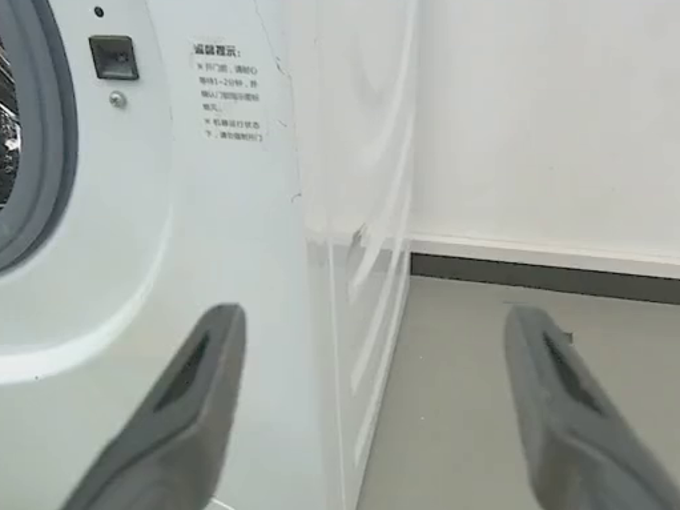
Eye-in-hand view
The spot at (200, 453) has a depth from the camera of 0.086 meters.
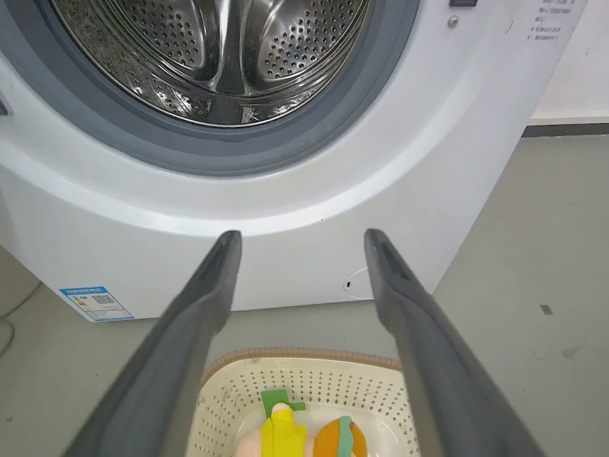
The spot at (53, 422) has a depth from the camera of 0.464 meters.
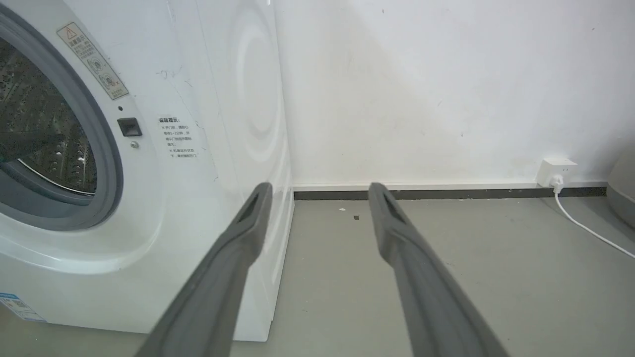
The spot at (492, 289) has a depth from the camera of 0.588 meters.
